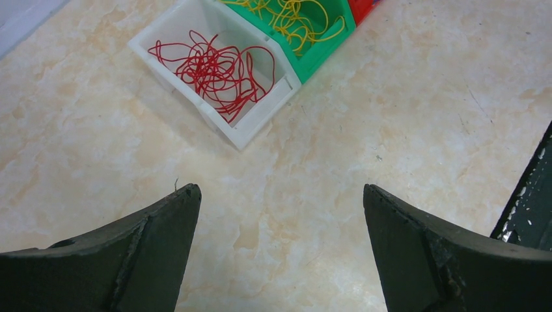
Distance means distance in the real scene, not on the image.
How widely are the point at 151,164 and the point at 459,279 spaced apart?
1.230 feet

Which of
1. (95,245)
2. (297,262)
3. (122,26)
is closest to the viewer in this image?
(95,245)

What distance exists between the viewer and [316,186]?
36.5cm

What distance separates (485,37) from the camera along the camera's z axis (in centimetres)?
42.5

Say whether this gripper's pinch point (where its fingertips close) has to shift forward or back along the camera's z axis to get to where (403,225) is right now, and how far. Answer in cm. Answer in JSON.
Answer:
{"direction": "back", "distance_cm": 5.0}

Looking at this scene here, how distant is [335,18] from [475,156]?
0.880ft

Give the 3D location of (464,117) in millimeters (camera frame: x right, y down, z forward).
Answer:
(258, -53, 390)

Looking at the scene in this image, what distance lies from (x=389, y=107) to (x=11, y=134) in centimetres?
52.9

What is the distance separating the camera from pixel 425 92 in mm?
401

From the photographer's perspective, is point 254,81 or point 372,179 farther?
point 254,81

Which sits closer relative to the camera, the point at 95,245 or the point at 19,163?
the point at 95,245

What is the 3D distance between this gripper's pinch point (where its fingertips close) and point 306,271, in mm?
225

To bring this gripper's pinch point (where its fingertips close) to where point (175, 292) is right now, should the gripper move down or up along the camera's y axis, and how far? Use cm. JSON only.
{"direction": "down", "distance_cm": 3.8}

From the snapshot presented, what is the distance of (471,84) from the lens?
404 millimetres

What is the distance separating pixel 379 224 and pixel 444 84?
0.366 meters

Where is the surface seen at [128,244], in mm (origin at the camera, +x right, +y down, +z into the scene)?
(-44, 26, 81)

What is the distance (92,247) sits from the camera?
7.0 cm

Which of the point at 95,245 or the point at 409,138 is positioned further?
the point at 409,138

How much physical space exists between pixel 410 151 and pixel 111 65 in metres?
0.448

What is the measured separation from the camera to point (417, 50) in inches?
16.53

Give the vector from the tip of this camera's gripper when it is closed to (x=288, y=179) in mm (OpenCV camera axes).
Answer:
(11, 12, 218)

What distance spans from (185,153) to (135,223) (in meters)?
0.298

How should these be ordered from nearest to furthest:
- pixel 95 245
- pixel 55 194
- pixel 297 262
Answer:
pixel 95 245, pixel 297 262, pixel 55 194

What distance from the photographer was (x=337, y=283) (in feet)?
1.095

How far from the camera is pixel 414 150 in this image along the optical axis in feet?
1.239

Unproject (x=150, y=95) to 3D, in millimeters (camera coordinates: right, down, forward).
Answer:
(-187, -88, 402)

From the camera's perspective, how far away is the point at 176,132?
386 mm
